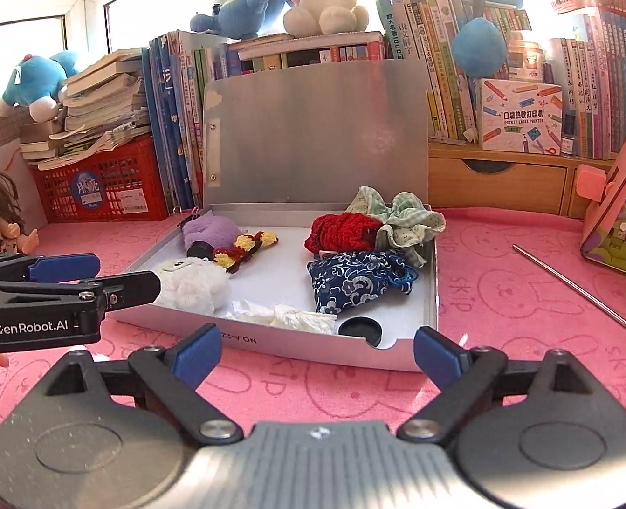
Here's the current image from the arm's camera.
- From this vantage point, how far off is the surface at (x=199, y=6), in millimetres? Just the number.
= 576
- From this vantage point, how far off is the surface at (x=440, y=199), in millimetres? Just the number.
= 434
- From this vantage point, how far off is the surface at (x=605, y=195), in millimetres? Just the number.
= 292
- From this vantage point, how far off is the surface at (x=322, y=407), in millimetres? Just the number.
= 211
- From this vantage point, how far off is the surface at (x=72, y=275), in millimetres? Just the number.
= 205
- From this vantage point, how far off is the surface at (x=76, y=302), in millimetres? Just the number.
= 121
